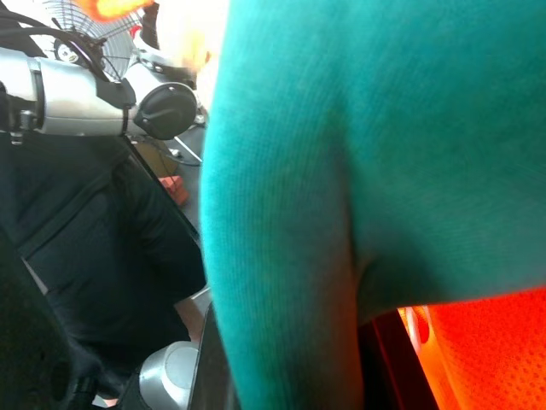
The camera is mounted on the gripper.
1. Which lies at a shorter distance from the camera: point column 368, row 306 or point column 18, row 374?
point column 368, row 306
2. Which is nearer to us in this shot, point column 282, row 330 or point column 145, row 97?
point column 282, row 330
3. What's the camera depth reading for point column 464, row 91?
approx. 5.2 centimetres
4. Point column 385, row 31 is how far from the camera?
approx. 4.9 centimetres
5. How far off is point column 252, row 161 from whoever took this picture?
approx. 5.2 centimetres
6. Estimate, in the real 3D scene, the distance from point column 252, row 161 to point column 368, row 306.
approx. 3.6 centimetres
